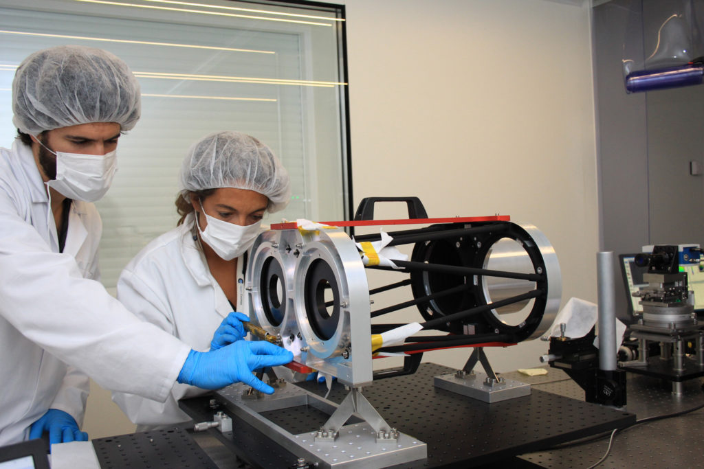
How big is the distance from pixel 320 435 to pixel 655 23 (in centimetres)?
302

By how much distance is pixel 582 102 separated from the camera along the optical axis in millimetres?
3447

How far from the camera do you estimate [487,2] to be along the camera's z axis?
10.3 feet

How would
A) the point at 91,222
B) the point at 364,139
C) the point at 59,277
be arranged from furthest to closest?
the point at 364,139 > the point at 91,222 > the point at 59,277

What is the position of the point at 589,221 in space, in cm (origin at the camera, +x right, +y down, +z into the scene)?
(145, -8, 346)

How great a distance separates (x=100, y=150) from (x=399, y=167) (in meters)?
1.71

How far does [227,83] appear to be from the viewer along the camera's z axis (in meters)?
2.52

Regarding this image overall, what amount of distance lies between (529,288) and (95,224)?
126 cm

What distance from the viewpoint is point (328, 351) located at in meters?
0.90

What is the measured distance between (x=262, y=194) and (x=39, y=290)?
0.66m

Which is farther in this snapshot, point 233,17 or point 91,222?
point 233,17

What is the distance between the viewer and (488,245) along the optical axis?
124cm

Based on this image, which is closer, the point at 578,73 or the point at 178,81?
the point at 178,81

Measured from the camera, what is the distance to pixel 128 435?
109 centimetres

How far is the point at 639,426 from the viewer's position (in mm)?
1350

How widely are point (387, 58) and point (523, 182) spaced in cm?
108

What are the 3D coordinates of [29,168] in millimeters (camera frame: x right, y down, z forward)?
(-797, -163, 1399)

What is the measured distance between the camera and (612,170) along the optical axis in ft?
11.2

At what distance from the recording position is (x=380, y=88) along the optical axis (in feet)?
9.25

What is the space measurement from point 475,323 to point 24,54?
77.0 inches

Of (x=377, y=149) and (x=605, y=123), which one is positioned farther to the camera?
(x=605, y=123)

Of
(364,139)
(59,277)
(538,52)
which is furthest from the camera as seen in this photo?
(538,52)

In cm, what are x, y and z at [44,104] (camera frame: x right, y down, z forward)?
(-72, -31, 133)
